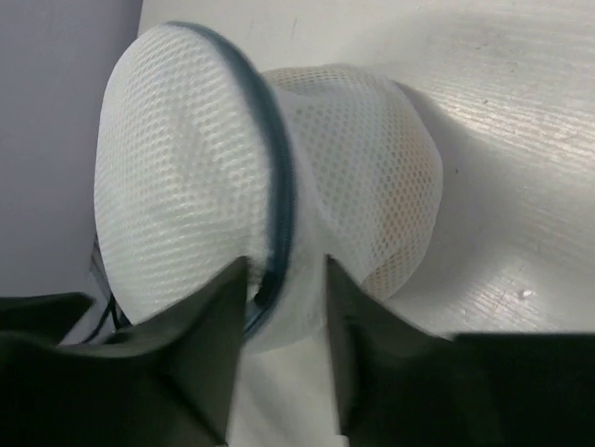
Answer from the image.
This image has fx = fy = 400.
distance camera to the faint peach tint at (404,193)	190 millimeters.
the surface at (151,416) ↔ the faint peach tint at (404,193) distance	155 millimeters.
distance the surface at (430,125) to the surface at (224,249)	143 millimeters.
